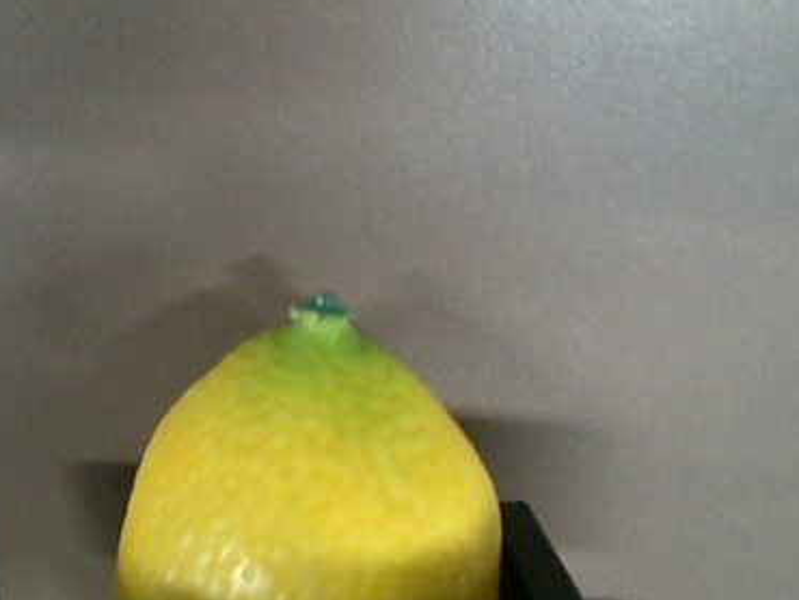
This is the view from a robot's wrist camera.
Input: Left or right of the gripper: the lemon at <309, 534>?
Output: right
